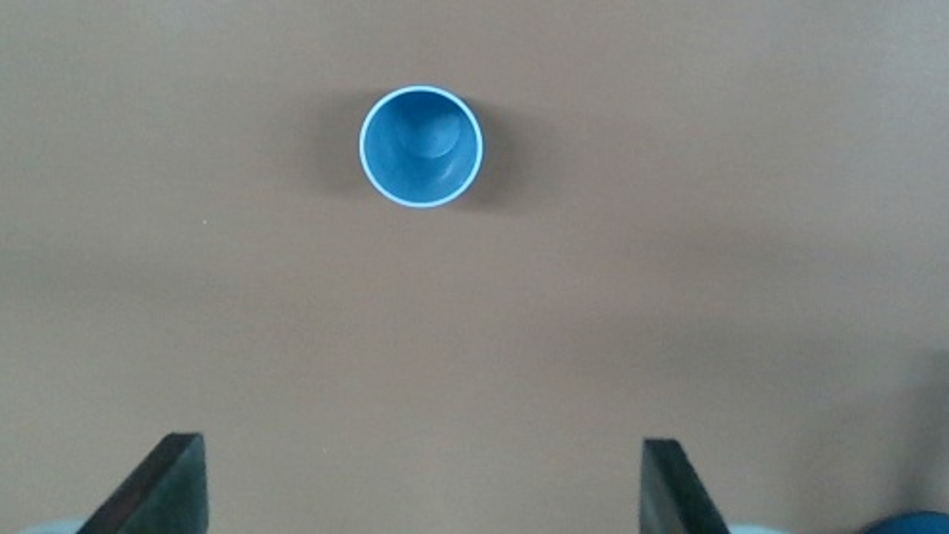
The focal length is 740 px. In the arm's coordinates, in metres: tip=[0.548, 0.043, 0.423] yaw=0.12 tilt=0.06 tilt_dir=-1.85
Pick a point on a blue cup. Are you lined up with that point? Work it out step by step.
Blue cup: pixel (421, 136)
Where the gripper would land: (473, 168)
Gap right in the picture ≈ -0.039 m
Gap up in the picture ≈ 0.026 m
Picture right, in the arm's axes = (cos(yaw), sin(yaw)) = (cos(0.12), sin(0.12)) = (0.993, 0.120)
Picture up, in the arm's axes = (-sin(yaw), cos(yaw)) = (-0.120, 0.993)
Move = gap right × picture right + gap up × picture up = -0.039 × (0.993, 0.120) + 0.026 × (-0.120, 0.993) = (-0.042, 0.021) m
Goal = tip + move = (0.548, 0.043) + (-0.042, 0.021) = (0.506, 0.064) m
Distance to move = √((-0.042)² + 0.021²) = 0.047 m
Lined up (within 0.02 m)? 0.047 ≥ 0.02, so no
